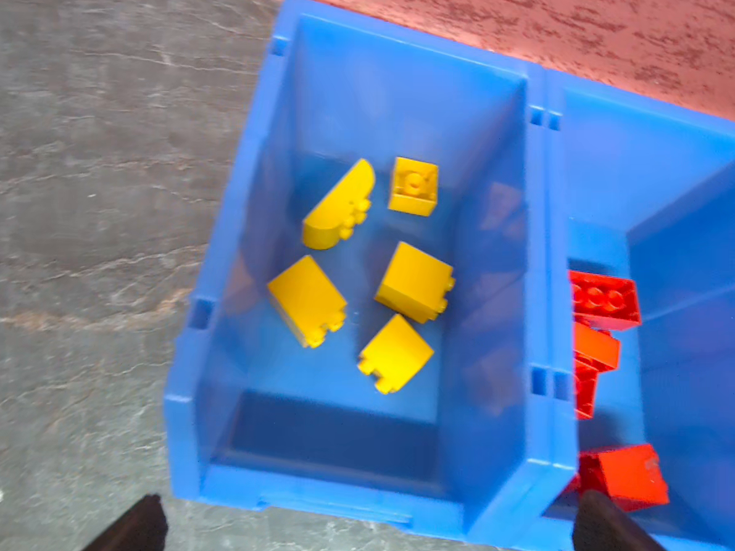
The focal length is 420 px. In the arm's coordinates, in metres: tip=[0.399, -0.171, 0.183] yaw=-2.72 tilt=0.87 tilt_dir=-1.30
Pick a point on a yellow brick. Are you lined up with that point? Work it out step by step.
Yellow brick: pixel (396, 353)
Going straight down, the gripper lands at: (323, 490)
Error right in the picture ≈ 0.044 m
Error up in the picture ≈ 0.069 m
Picture right, in the arm's axes = (cos(yaw), sin(yaw)) = (cos(-2.72), sin(-2.72)) = (-0.912, -0.409)
Picture up, in the arm's axes = (-sin(yaw), cos(yaw)) = (0.409, -0.912)
Move = error right × picture right + error up × picture up = 0.044 × (-0.912, -0.409) + 0.069 × (0.409, -0.912) = (-0.012, -0.081) m
Target = tip + move = (0.399, -0.171) + (-0.012, -0.081) = (0.387, -0.252) m
Length of the move = √((-0.012)² + (-0.081)²) = 0.082 m
Lined up (within 0.02 m)? 0.082 ≥ 0.02, so no
